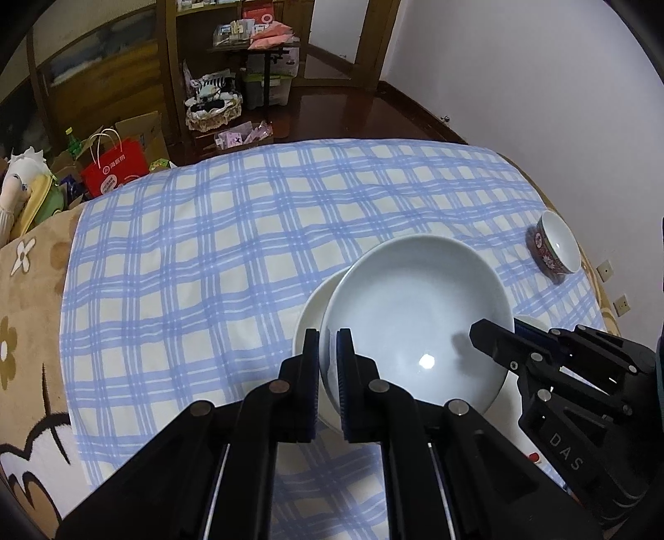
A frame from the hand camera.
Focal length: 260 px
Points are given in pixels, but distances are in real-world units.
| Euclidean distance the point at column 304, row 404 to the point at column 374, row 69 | 227.9 cm |
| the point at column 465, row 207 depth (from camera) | 34.7 cm |
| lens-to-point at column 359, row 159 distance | 35.9 cm |
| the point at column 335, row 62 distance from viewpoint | 149.0 cm |
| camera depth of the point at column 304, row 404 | 7.3 cm |
